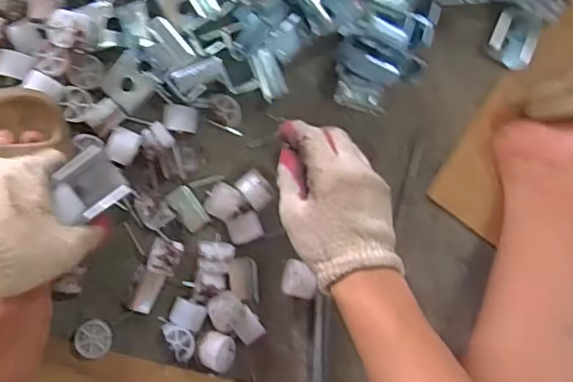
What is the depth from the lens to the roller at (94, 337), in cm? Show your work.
Opposite edges: (92, 318), (92, 360)
Real size parallel to the image plane ≈ 4.1 cm
Size in pixels = 360 - 318 = 42 px
Focal length ≈ 550 px
Distance from the camera = focal length × real size / size in pixels = 550 × 4.1 / 42 = 53.7 cm
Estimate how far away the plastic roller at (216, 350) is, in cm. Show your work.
Opposite edges: (215, 330), (215, 373)
Real size parallel to the image plane ≈ 4.4 cm
Size in pixels = 373 - 330 = 43 px
Distance from the camera = focal length × real size / size in pixels = 550 × 4.4 / 43 = 56.3 cm
